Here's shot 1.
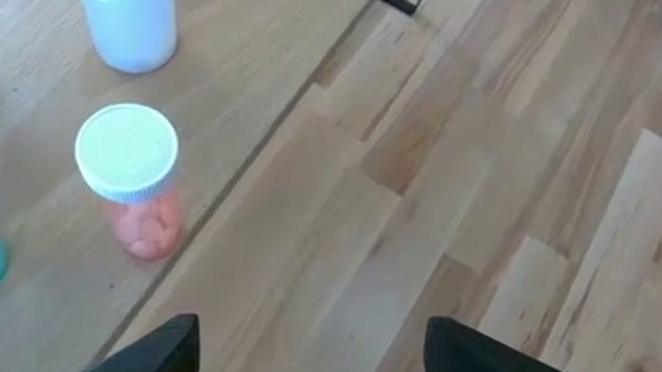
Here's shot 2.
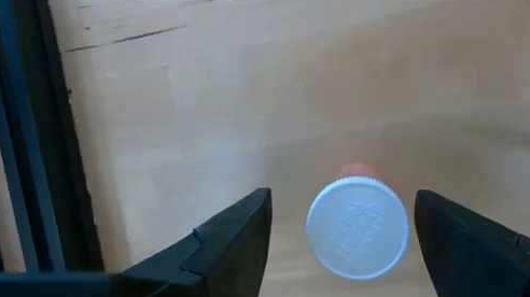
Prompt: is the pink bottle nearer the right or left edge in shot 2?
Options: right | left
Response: right

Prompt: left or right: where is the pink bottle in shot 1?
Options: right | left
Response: left

